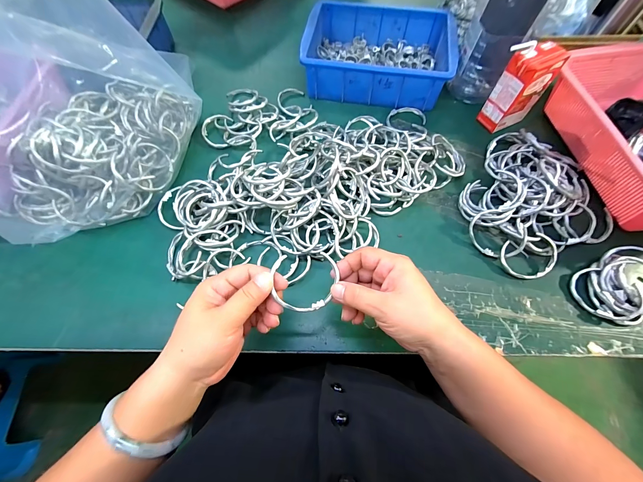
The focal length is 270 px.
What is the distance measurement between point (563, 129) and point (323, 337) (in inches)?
19.06

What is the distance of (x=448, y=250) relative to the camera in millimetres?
365

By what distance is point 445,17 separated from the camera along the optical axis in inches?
18.72

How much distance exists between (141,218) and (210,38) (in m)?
0.425

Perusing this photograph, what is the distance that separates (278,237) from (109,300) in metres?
0.221

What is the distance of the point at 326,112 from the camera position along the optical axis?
1.545ft

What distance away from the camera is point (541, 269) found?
35.0cm

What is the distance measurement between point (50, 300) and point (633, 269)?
73.6 centimetres

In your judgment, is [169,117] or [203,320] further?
[169,117]

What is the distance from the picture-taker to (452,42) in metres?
0.433

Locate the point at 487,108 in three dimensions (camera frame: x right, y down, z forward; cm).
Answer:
(26.6, -21.2, 43.6)

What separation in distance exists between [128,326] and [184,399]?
0.168m

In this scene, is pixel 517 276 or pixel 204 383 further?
pixel 517 276

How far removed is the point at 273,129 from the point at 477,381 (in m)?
0.417

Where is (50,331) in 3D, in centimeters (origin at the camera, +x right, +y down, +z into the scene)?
(-32.2, 10.8, 32.5)

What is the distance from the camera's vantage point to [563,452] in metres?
0.212

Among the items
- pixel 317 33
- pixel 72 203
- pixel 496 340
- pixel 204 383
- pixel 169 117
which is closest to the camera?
pixel 204 383

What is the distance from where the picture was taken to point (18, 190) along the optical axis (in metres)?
0.347

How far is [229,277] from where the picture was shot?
0.787 ft

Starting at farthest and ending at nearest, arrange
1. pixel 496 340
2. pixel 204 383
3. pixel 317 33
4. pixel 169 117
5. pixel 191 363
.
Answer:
1. pixel 317 33
2. pixel 169 117
3. pixel 496 340
4. pixel 204 383
5. pixel 191 363

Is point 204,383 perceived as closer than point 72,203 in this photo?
Yes

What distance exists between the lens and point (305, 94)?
0.490m

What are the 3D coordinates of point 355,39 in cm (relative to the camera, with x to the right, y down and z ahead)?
(6.5, -38.4, 51.9)
